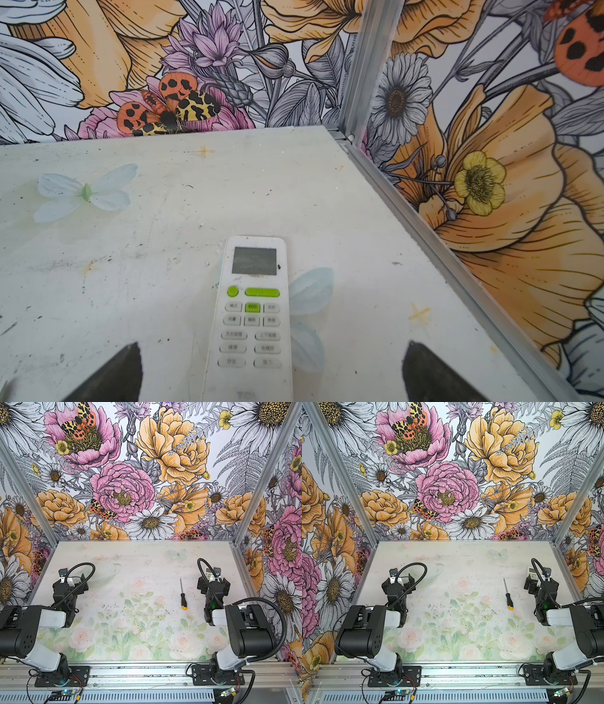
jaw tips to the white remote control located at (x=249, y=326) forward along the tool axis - 75 millimeters
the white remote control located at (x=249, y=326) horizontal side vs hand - left
